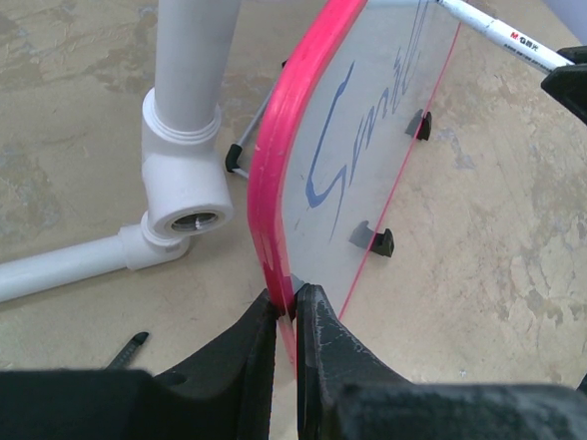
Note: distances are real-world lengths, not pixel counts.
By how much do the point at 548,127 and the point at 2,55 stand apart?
59.6 centimetres

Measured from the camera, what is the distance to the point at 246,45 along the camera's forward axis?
1.463 ft

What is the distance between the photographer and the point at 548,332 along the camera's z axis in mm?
419

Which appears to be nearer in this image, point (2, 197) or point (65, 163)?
point (2, 197)

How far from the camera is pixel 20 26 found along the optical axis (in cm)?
38.7

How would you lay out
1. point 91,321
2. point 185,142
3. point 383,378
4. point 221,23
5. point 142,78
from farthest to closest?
point 142,78
point 91,321
point 185,142
point 221,23
point 383,378

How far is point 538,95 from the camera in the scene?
1.804ft

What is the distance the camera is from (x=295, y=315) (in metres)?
0.13

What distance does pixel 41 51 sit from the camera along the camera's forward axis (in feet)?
1.26

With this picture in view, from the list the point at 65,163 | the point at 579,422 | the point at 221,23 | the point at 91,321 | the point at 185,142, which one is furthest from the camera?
the point at 65,163

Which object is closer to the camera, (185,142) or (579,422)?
(579,422)

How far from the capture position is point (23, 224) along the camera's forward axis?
1.078 feet

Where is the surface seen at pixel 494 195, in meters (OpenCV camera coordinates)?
(0.225, -0.028, 0.466)

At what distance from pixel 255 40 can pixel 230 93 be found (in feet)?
0.25

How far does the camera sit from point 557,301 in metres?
0.44

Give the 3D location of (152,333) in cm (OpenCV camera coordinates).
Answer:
(-10.5, 8.5, 32.5)

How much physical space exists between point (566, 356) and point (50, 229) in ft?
1.59

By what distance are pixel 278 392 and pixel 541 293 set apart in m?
0.30

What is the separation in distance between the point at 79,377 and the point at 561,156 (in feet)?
1.99

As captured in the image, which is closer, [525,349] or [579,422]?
[579,422]

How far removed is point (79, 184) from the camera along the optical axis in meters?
0.35

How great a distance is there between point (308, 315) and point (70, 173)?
30.6 cm

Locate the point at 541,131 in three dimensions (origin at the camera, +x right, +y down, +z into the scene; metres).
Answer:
(0.315, -0.113, 0.525)
